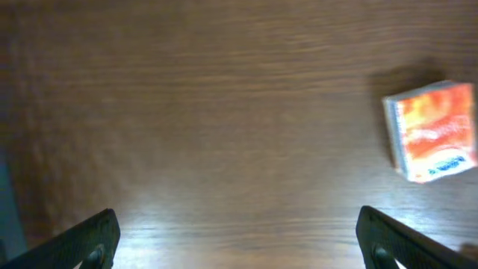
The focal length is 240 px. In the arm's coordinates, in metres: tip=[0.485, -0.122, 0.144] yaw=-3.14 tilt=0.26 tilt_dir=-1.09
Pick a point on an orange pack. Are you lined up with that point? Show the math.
Orange pack: pixel (429, 112)
Spot straight below the gripper: (257, 135)
Error right in the image ≈ 0.137 m
Error up in the image ≈ 0.031 m
Image right, in the arm's axes = (cos(yaw), sin(yaw)) = (cos(-3.14), sin(-3.14)) = (-1.000, -0.002)
Image up, in the arm's axes = (-sin(yaw), cos(yaw)) = (0.002, -1.000)
Move = error right × image right + error up × image up = 0.137 × (-1.000, -0.002) + 0.031 × (0.002, -1.000) = (-0.137, -0.031) m
Goal = tip + move = (0.485, -0.122) + (-0.137, -0.031) = (0.348, -0.153) m
Distance to move = √((-0.137)² + (-0.031)²) = 0.140 m
Lined up (within 0.02 m)? 0.140 ≥ 0.02, so no
